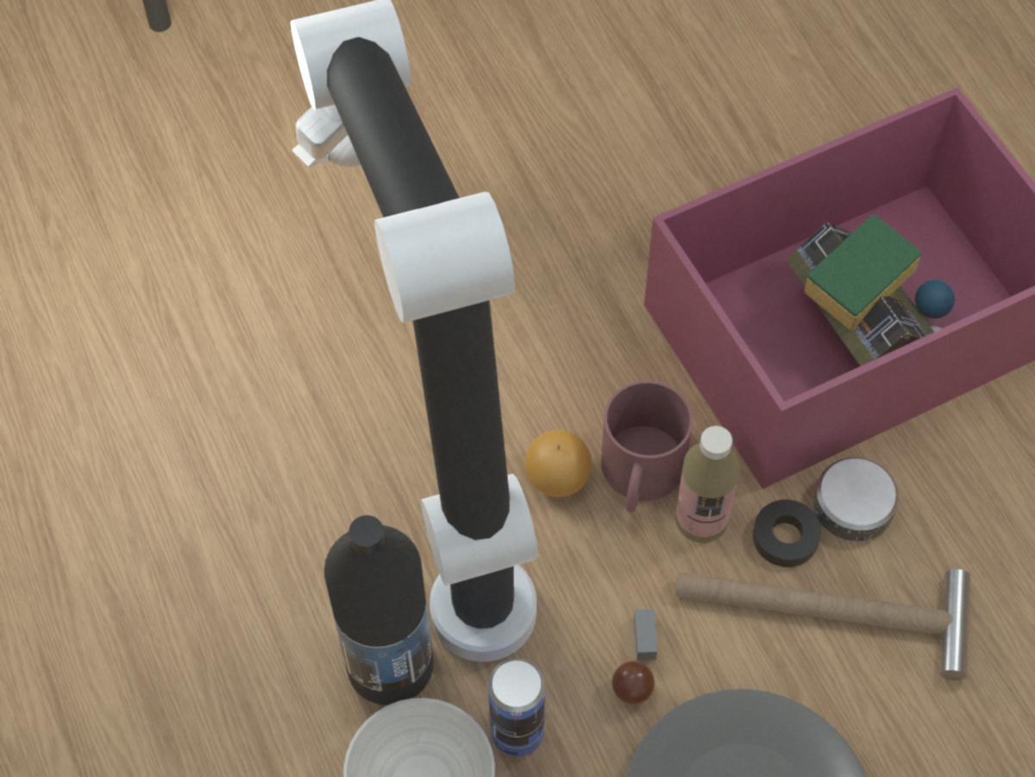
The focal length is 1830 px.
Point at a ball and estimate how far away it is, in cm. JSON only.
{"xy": [934, 299], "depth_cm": 196.4}
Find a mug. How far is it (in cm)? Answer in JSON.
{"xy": [645, 432], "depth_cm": 196.9}
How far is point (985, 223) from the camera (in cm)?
204.0
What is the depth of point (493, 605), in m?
1.78
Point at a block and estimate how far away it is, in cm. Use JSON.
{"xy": [645, 634], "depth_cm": 183.4}
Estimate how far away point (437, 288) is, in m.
1.38
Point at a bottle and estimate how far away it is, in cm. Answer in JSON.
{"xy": [380, 611], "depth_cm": 161.9}
